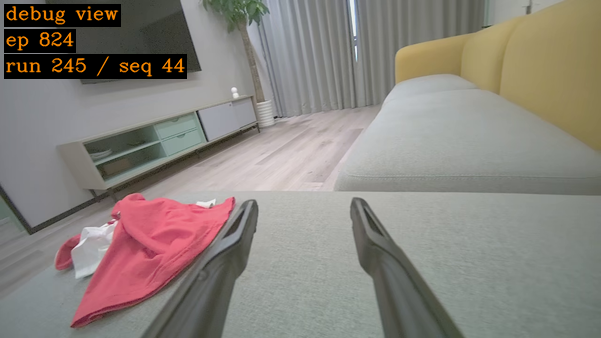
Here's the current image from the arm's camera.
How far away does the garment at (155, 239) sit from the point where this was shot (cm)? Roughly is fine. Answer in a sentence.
From the viewpoint of this photo, the garment at (155, 239) is 34 cm away.
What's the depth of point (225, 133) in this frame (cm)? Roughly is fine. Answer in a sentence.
From where the picture was taken, point (225, 133) is about 257 cm away.
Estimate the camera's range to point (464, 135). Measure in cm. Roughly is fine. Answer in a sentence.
From the lens, point (464, 135) is about 57 cm away.
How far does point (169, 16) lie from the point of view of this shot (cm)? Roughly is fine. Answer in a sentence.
The distance between the lens and point (169, 16) is 219 cm.
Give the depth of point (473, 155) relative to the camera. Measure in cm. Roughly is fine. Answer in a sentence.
Point (473, 155) has a depth from the camera of 49 cm.
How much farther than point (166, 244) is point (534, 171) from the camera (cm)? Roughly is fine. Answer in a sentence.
The depth of point (534, 171) minus the depth of point (166, 244) comes out to 9 cm.
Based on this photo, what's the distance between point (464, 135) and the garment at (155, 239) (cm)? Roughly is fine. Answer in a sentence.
In the real scene, point (464, 135) and the garment at (155, 239) are separated by 70 cm, point to point.
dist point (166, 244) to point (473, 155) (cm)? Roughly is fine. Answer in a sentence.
From point (166, 244) to point (473, 155) it is 61 cm.
